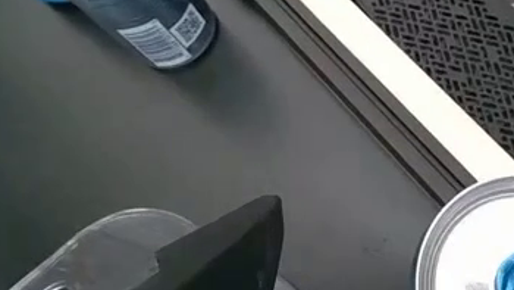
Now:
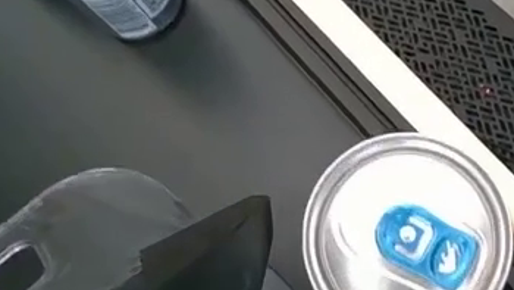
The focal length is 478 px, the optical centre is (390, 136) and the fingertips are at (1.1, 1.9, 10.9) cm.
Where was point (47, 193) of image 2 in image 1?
[82, 235]
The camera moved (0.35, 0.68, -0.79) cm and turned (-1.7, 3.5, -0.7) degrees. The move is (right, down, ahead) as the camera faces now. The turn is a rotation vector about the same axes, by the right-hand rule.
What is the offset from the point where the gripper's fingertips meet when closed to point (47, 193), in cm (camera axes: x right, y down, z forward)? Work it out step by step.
In image 1: (82, 235)
Lens distortion: small
Without the rotation = (82, 235) rotated by (1.7, -3.5, 0.7) degrees = (40, 220)
Shift in y = 220 - 193 = 27 px
Pixels from centre = 220 - 136 = 84 px
Depth = (focal length * move down - pixels from centre * move ahead) / shift = (478 * 0.68 - 84 * (-0.79)) / 27 = (325.04 - (-66.36)) / 27 = 391.4 / 27 = 14.5 cm
Right of the camera: about -10.6 cm
Down from the camera: about 1.8 cm
From the fingertips = (right, down, depth) - fingertips = (-10.6, 1.8, 14.5) - (1.1, 1.9, 10.9) = (-11.7, -0.1, 3.6) cm
Would the fingertips close on that exact spot? no
